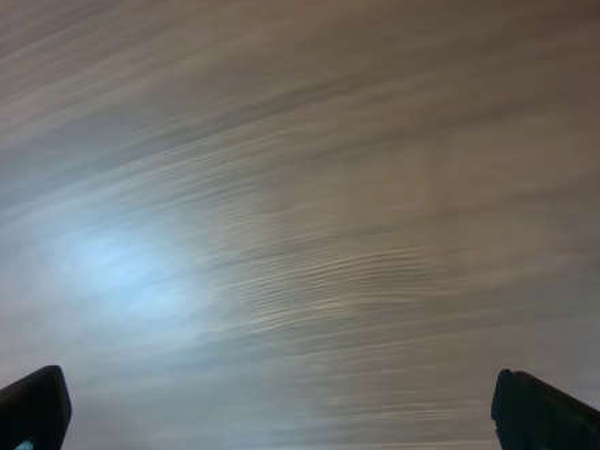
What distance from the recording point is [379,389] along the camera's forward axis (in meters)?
0.295

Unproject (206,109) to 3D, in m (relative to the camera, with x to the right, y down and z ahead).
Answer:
(-0.071, -0.087, 0.335)

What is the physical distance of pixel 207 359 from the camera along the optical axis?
0.329 m

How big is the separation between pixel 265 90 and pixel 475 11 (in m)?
0.148

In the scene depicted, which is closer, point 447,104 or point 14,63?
point 447,104

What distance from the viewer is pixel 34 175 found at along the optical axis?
37.7 cm

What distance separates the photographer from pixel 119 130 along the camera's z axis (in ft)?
1.164

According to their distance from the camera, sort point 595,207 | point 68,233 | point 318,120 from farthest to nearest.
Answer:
point 68,233 → point 318,120 → point 595,207

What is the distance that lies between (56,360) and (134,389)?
3.09 inches

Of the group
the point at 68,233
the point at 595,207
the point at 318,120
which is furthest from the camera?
the point at 68,233

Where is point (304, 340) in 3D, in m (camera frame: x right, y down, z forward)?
(0.003, 0.081, 0.309)

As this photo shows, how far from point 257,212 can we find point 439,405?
7.03 inches

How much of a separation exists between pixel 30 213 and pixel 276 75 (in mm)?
244

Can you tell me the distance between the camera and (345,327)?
302mm

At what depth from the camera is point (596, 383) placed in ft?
0.861

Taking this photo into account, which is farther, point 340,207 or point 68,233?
point 68,233

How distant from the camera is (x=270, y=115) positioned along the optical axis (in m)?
0.321

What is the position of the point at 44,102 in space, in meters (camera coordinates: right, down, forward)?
(-0.221, -0.106, 0.376)

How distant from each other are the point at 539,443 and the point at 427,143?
234 mm

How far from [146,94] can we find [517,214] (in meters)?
0.284

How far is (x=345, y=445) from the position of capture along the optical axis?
0.984 ft

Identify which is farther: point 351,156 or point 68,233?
point 68,233

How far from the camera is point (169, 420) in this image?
1.102 ft
